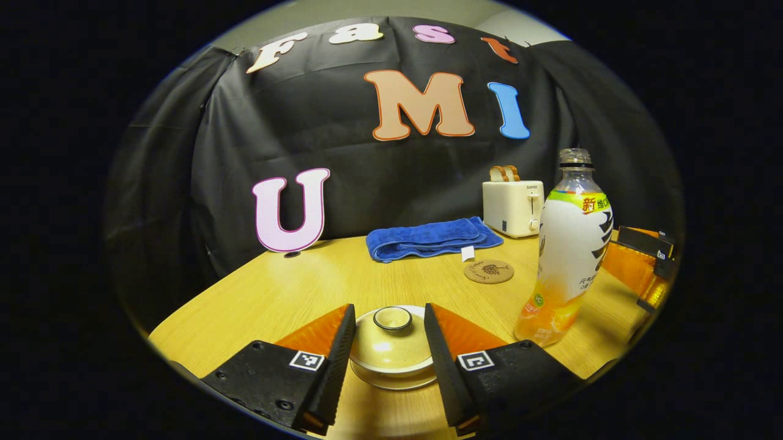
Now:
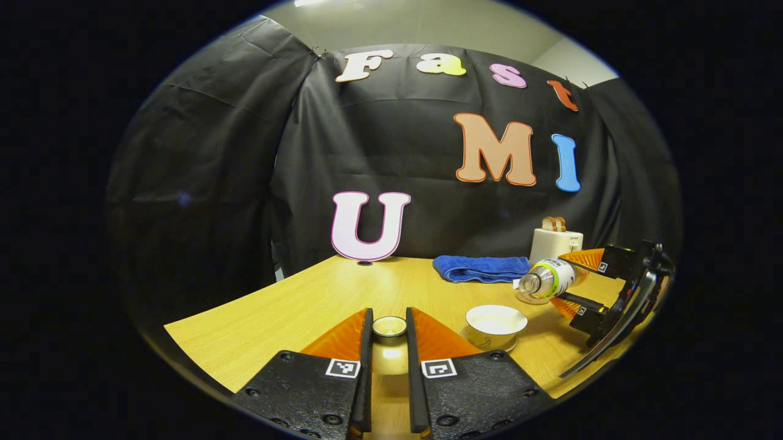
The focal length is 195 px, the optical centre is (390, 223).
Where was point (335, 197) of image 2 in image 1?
[254, 188]
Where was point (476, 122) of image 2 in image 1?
[392, 77]
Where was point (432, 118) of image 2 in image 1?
[343, 84]
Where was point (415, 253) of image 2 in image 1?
[347, 233]
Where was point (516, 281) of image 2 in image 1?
[466, 249]
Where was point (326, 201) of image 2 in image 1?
[246, 195]
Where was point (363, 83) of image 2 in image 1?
[272, 67]
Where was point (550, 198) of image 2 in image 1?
[496, 147]
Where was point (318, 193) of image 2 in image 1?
[236, 189]
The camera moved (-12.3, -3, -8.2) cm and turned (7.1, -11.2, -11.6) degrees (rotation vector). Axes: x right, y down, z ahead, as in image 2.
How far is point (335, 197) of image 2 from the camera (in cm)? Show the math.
Same point in image 1: (254, 188)
Lens distortion: too large to triangulate
Depth by eye ~ 77.5 cm
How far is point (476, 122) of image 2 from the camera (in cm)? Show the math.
Same point in image 1: (392, 77)
Lens distortion: too large to triangulate
Depth by eye ~ 62.1 cm
